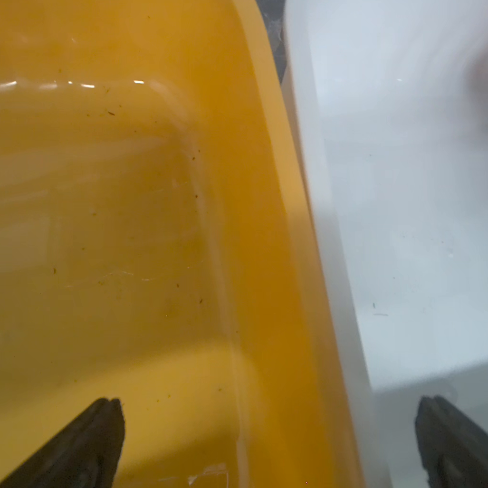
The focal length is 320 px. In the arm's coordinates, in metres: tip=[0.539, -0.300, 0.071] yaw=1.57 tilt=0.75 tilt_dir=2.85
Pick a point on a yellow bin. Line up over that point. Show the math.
Yellow bin: pixel (66, 244)
Where the gripper would land: (238, 379)
Gap right in the image: about -0.077 m
Gap up in the image: about 0.054 m
Image right, in the arm's axes = (cos(yaw), sin(yaw)) = (cos(1.57), sin(1.57)) = (0.001, 1.000)
Image up, in the arm's axes = (-sin(yaw), cos(yaw)) = (-1.000, 0.001)
Move = gap right * image right + gap up * image up = -0.077 * (0.001, 1.000) + 0.054 * (-1.000, 0.001) = (-0.054, -0.077) m
New position = tip + move = (0.539, -0.300) + (-0.054, -0.077) = (0.485, -0.377) m
Length of the move = sqrt((-0.054)^2 + (-0.077)^2) = 0.094 m
Already lined up (within 0.02 m)? 0.094 >= 0.02, so no
